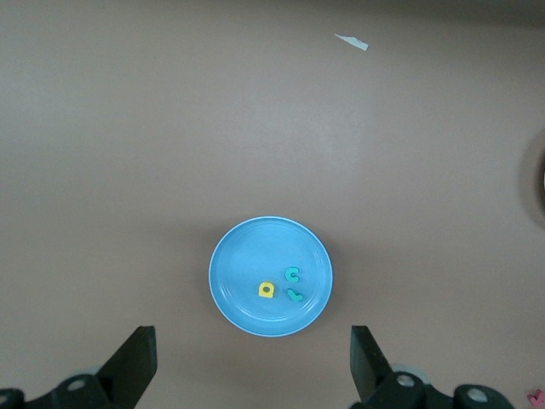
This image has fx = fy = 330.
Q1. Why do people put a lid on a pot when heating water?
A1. The lid traps heat and steam, so the water boils sooner and uses less energy.

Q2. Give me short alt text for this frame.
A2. A round plate with a few small letter-shaped pieces on it sits on a plain surface in front of an open gripper.

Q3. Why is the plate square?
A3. It isn't square, the plate is round.

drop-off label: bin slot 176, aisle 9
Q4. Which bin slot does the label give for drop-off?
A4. Slot 176

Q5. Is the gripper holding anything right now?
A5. No, nothing.

Q6. Judge whether the blue plate at pixel (x=243, y=265) lies more than 90cm away from the camera. Answer yes or no.
A6. No

